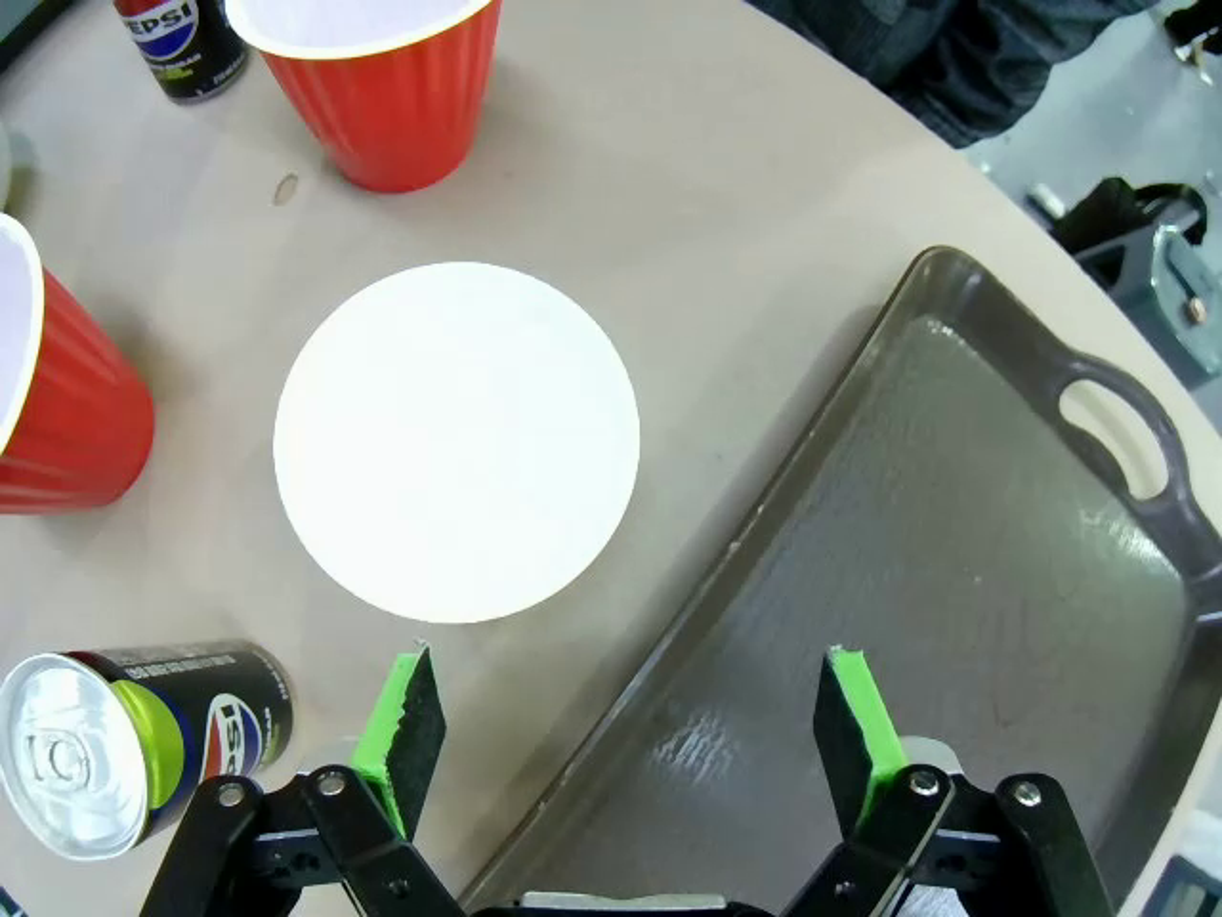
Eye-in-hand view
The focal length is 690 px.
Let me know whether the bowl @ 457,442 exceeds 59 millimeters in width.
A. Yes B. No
A

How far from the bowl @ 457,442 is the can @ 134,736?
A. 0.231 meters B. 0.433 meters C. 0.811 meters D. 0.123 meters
D

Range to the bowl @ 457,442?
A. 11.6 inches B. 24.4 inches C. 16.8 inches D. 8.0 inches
D

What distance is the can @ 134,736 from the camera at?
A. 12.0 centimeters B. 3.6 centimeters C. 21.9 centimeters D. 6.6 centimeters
A

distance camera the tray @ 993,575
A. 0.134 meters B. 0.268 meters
B

